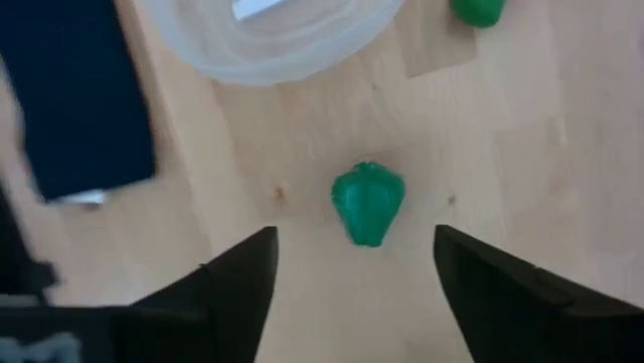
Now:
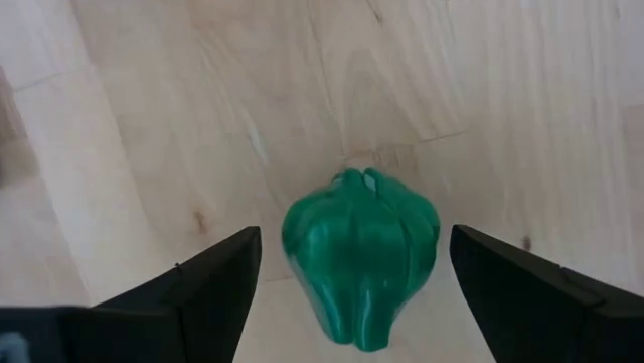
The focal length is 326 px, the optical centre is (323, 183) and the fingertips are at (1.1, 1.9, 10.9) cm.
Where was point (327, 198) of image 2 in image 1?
[352, 175]
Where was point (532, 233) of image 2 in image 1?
[455, 194]
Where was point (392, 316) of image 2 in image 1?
[384, 231]
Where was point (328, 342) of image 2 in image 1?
[351, 245]
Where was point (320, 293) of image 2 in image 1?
[351, 219]
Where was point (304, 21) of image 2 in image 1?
[337, 90]
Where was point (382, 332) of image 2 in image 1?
[379, 235]
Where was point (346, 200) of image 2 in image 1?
[362, 174]
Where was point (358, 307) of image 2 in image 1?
[368, 225]
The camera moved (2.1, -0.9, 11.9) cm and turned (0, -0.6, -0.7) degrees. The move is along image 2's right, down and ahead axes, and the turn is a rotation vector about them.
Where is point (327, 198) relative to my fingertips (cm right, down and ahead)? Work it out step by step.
Match in image 1: (352, 175)
Lens distortion: small
Corrected for the turn = (352, 175) rotated by (0, 0.6, 0.7) degrees = (356, 175)
Parallax in x = 356 - 327 = 29 px
Pixels from centre = 356 - 323 = 33 px
Depth = (focal length × move right - pixels from centre × move ahead) / parallax = (326 × 2.1 - 33 × 11.9) / 29 = (684.6 - 392.7) / 29 = 291.9 / 29 = 10.1 cm
Right of the camera = (x - centre x) × depth / focal length = (327 - 323) × 10.1 / 326 = 0.1 cm
Down from the camera = (y - centre y) × depth / focal length = (198 - 183) × 10.1 / 326 = 0.5 cm
Offset = (right, down, depth) - fingertips = (0.1, 0.5, 10.1) - (1.1, 1.9, 10.9) = (-1.0, -1.4, -0.8) cm
Would the fingertips close on that exact spot? maybe
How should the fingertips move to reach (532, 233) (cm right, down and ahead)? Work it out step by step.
Match in image 1: (455, 194)
Lens distortion: small
Corrected for the turn = (455, 194) rotated by (0, 0.6, 0.7) degrees = (459, 196)
Parallax in x = 459 - 532 = -73 px
Pixels from centre = 459 - 323 = 136 px
Depth = (focal length × move right - pixels from centre × move ahead) / parallax = (326 × 2.1 - 136 × 11.9) / (-73) = (684.6 - 1618.4) / (-73) = -933.8 / (-73) = 12.8 cm
Right of the camera = (x - centre x) × depth / focal length = (532 - 323) × 12.8 / 326 = 8.2 cm
Down from the camera = (y - centre y) × depth / focal length = (233 - 183) × 12.8 / 326 = 2.0 cm
Offset = (right, down, depth) - fingertips = (8.2, 2.0, 12.8) - (1.1, 1.9, 10.9) = (7.1, 0.1, 1.9) cm
Would the fingertips close on that exact spot? no
